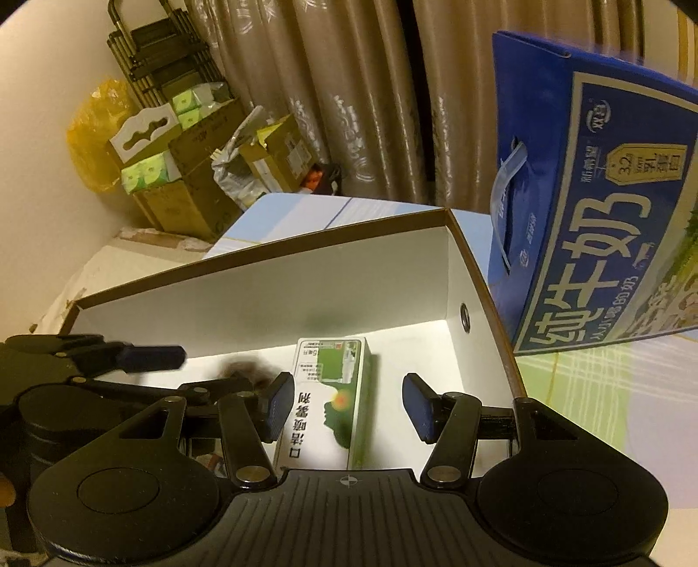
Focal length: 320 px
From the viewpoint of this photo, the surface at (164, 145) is 95.5 cm away.
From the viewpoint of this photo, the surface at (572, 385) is 20.9 cm away.
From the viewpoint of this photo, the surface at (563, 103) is 9.0 cm away.
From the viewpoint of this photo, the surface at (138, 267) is 100.9 cm away.
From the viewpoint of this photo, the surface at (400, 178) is 148.0 cm away.
